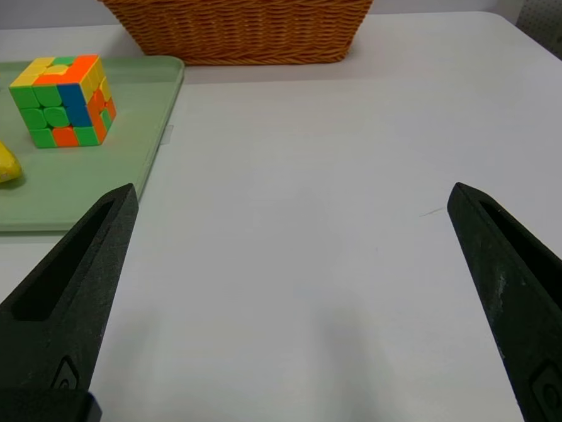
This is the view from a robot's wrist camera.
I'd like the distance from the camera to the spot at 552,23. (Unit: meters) 0.908 m
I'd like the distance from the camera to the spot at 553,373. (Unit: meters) 0.074 m
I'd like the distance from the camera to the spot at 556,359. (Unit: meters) 0.074 m
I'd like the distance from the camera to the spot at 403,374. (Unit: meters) 0.189 m
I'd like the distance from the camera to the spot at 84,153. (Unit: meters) 0.320 m
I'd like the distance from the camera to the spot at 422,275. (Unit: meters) 0.231 m
